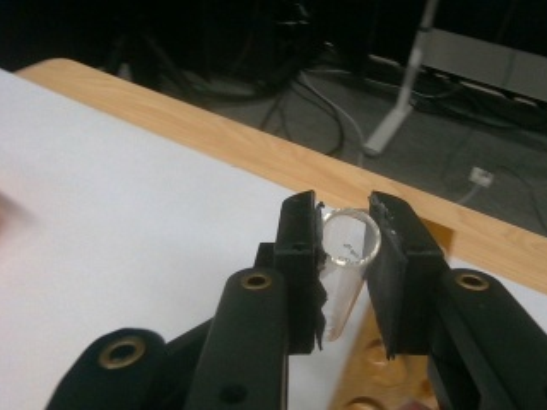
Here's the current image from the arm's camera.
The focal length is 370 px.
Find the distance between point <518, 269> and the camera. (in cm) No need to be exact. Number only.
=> 34
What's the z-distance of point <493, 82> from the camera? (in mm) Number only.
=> 1391
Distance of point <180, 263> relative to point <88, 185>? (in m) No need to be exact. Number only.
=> 0.14
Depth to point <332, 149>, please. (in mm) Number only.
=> 1489
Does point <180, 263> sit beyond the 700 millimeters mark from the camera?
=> no
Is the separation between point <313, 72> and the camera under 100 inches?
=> yes
